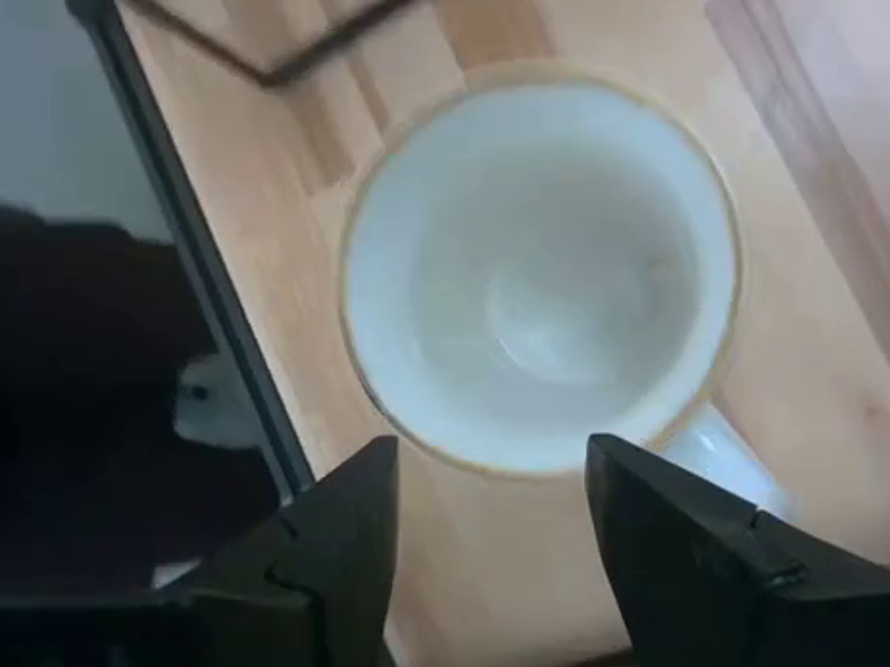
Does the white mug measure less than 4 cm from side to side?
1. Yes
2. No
2
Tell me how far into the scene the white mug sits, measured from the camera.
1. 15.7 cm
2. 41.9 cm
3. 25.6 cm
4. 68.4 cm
3
